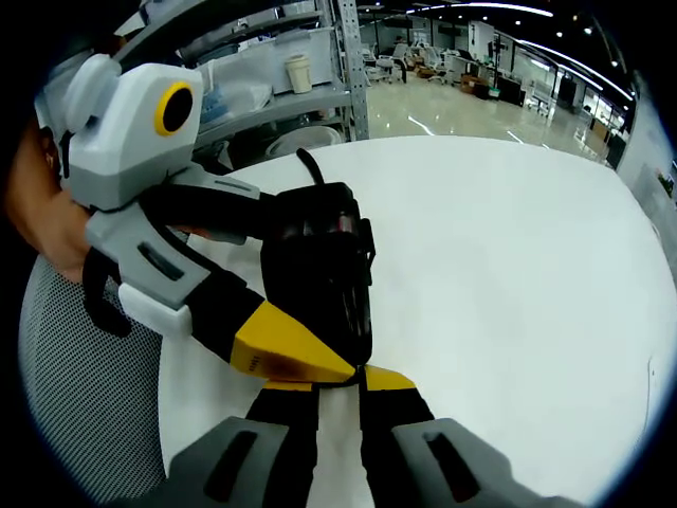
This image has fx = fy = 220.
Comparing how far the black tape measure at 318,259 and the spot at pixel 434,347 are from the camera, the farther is the spot at pixel 434,347.
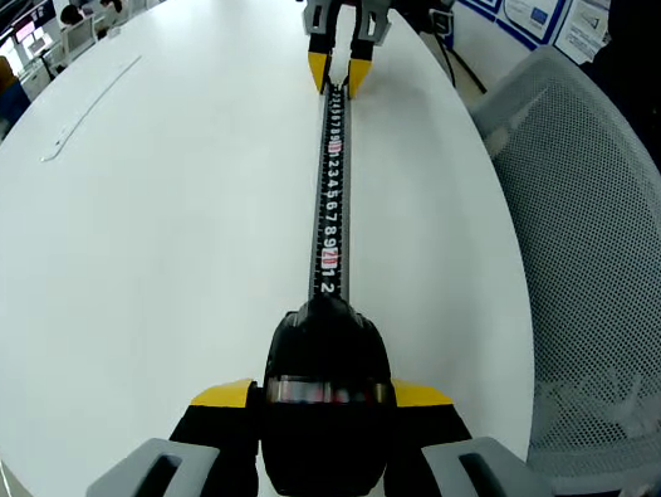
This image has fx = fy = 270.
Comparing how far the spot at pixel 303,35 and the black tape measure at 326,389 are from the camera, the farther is the spot at pixel 303,35.
